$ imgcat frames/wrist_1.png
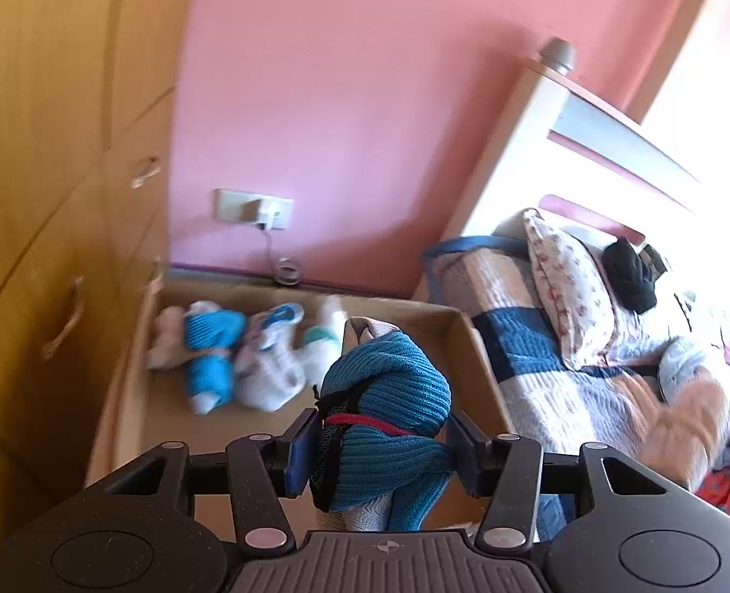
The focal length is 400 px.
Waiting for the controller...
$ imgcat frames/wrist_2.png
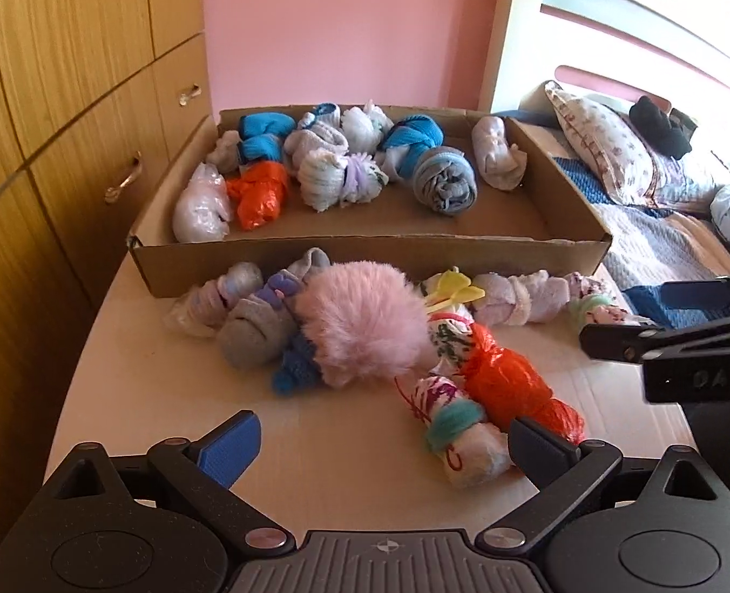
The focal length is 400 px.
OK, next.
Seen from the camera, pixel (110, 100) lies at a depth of 14.6 inches.
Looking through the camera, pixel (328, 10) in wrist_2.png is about 28.6 inches away.
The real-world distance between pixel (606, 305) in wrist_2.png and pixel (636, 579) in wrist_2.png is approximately 8.0 inches.
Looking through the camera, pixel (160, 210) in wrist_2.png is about 9.9 inches away.
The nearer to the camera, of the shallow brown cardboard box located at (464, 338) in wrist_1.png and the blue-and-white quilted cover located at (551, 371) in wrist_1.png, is the shallow brown cardboard box.
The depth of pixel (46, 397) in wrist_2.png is 10.3 inches.
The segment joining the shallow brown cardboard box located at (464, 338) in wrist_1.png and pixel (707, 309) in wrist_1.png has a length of 50.0 inches.
